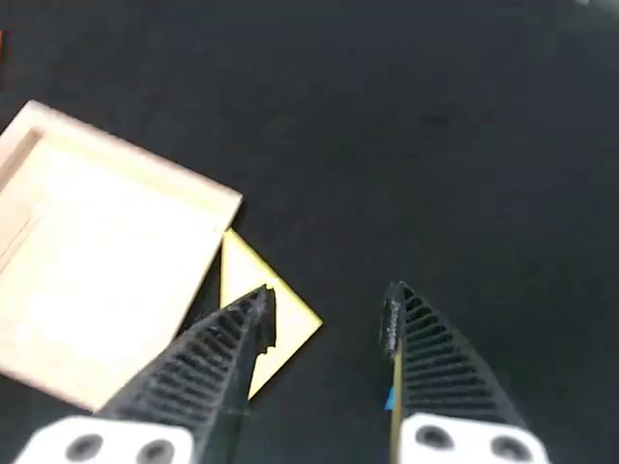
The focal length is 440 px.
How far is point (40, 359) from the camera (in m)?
0.200
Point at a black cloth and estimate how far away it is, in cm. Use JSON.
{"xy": [428, 144], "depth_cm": 27.1}
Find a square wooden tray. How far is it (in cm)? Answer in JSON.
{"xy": [112, 229], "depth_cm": 22.2}
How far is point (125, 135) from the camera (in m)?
0.239
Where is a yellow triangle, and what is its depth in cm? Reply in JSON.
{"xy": [246, 271], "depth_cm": 22.7}
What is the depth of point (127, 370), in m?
0.205
